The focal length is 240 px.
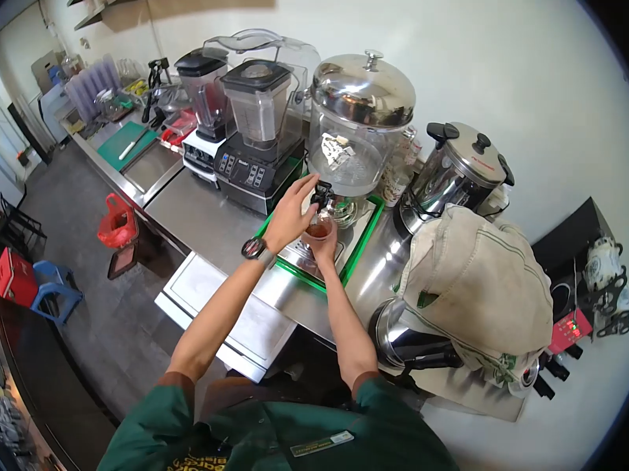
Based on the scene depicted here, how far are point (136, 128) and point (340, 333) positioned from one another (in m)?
1.389

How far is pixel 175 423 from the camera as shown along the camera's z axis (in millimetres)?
181

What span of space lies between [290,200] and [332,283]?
230mm

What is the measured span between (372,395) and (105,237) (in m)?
1.478

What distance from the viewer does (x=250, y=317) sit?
27.11 inches

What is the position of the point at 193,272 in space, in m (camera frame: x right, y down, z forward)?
(-0.400, 0.123, 0.726)

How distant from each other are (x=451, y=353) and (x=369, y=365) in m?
0.155

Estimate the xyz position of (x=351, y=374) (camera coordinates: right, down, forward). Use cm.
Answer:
(7.5, 26.0, 39.6)

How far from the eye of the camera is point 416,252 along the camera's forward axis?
349mm

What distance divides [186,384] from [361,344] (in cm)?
32.1

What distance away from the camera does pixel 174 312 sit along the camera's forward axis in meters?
0.658

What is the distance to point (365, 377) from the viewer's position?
364 mm

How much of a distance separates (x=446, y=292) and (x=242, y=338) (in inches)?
23.29

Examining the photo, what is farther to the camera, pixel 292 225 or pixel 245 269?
pixel 292 225

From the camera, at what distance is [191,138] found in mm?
731

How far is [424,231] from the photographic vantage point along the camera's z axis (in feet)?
1.236

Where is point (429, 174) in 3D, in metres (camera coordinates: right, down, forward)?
(0.351, -0.182, 0.655)

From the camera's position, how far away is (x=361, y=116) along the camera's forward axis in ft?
1.382

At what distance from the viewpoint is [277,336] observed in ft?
2.204
